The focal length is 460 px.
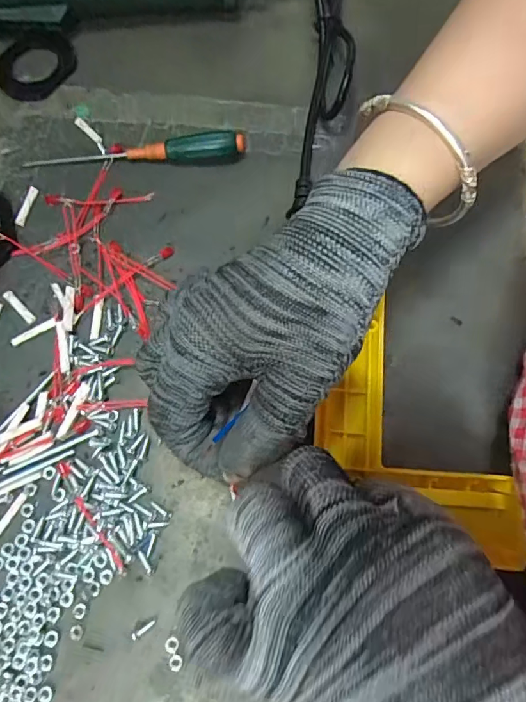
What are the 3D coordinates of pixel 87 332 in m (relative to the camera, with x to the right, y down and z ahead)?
(-0.105, -0.011, 0.277)

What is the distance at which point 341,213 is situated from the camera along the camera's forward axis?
0.596 ft

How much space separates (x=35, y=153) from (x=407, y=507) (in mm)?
319

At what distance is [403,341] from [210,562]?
0.168m

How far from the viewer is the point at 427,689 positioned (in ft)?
0.413

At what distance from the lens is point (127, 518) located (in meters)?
0.247

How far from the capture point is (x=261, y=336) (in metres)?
0.172

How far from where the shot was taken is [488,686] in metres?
0.125

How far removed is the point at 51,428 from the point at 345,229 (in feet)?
0.639

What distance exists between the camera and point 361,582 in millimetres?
137

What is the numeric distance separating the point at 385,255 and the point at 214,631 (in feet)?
0.473

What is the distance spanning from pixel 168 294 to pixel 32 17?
0.254 m

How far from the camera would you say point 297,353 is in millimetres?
173

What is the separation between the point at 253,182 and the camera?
0.307 m

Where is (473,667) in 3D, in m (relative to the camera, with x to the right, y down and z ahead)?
(0.058, 0.086, 0.126)

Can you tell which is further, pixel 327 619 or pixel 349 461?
pixel 349 461

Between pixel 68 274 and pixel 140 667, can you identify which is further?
pixel 68 274

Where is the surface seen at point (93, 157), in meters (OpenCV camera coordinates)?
(-0.113, -0.129, 0.308)

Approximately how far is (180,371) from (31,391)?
0.466 feet

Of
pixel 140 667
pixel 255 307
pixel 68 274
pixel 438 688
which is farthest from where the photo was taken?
pixel 68 274

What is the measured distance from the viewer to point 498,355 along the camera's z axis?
26.7 cm

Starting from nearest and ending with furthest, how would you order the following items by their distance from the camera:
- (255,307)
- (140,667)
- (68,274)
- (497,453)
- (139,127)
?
1. (255,307)
2. (140,667)
3. (497,453)
4. (68,274)
5. (139,127)

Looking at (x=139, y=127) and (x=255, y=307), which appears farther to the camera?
(x=139, y=127)
